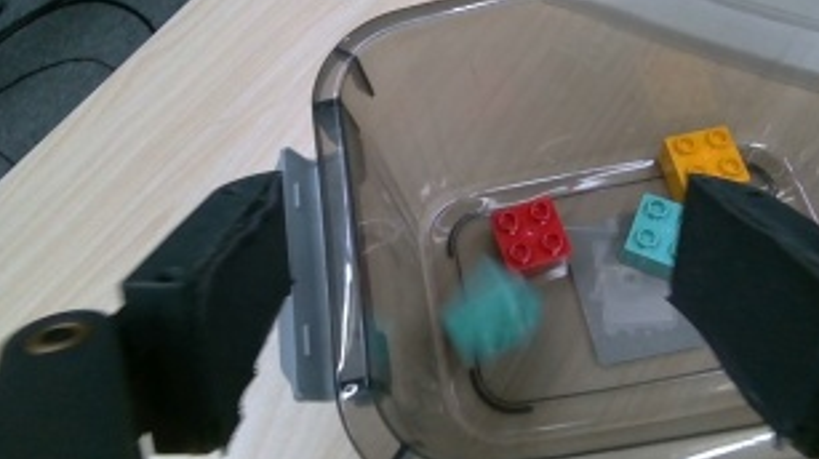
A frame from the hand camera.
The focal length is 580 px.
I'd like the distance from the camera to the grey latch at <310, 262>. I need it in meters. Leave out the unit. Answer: 0.200
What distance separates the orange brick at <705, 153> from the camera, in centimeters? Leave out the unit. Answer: 28.8
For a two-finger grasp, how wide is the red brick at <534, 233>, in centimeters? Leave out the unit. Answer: 3.4
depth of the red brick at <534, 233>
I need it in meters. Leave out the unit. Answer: 0.279
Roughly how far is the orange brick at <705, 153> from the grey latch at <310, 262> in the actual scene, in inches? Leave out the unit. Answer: 8.0
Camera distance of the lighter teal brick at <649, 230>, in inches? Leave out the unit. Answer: 10.7
